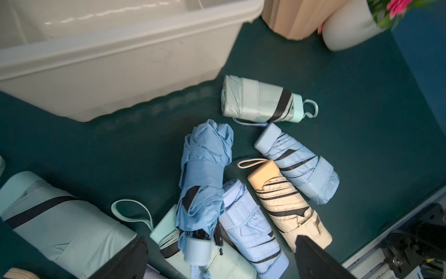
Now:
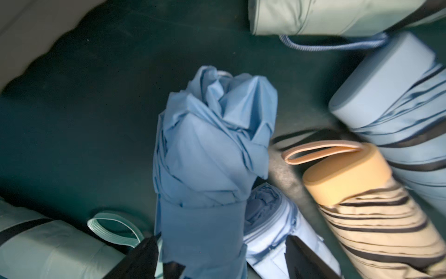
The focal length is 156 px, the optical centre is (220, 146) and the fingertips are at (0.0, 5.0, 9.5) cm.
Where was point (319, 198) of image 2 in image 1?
[255, 184]
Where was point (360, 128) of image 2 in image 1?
[266, 153]
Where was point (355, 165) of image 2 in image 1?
[266, 166]
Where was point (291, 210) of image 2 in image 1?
[242, 184]
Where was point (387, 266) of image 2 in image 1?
[289, 217]
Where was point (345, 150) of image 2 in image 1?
[262, 161]
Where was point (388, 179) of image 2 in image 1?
[278, 172]
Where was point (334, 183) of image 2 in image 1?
[259, 174]
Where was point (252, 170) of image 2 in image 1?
[226, 153]
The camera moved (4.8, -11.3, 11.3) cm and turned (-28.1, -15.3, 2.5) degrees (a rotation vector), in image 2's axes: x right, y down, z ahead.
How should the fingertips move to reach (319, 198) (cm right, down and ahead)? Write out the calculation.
Same point in image 1: (255, 184)
Lens distortion: small
Corrected for the turn = (255, 184) rotated by (28.1, 15.3, -2.5) degrees = (304, 103)
Shift in y = 103 − 198 = -95 px
Pixels from centre = 103 − 146 = -43 px
Depth = (focal length × move down − pixels from centre × move ahead) / shift = (156 × (-11.3) − (-43) × 11.3) / (-95) = (-1762.8 − (-485.9)) / (-95) = -1276.9 / (-95) = 13.4 cm
Right of the camera ≈ 8.5 cm
Down from the camera ≈ 4.1 cm
Offset = (right, down, depth) − fingertips = (8.5, 4.1, 13.4) − (0.0, 5.0, 9.5) = (8.5, -0.9, 3.9) cm
Is that point where the fingertips would close? no
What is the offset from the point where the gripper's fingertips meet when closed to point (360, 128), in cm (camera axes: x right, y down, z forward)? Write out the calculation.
Same point in image 1: (266, 153)
Lens distortion: small
Corrected for the turn = (266, 153) rotated by (28.1, 15.3, -2.5) degrees = (325, 62)
Shift in y = 62 − 128 = -66 px
Pixels from centre = 62 − 146 = -84 px
Depth = (focal length × move down − pixels from centre × move ahead) / shift = (156 × (-11.3) − (-84) × 11.3) / (-66) = (-1762.8 − (-949.2)) / (-66) = -813.6 / (-66) = 12.3 cm
Right of the camera = (x − centre x) × depth / focal length = (360 − 220) × 12.3 / 156 = 11.0 cm
Down from the camera = (y − centre y) × depth / focal length = (128 − 146) × 12.3 / 156 = -1.4 cm
Offset = (right, down, depth) − fingertips = (11.0, -1.4, 12.3) − (0.0, 5.0, 9.5) = (11.0, -6.4, 2.8) cm
Is that point where the fingertips would close? no
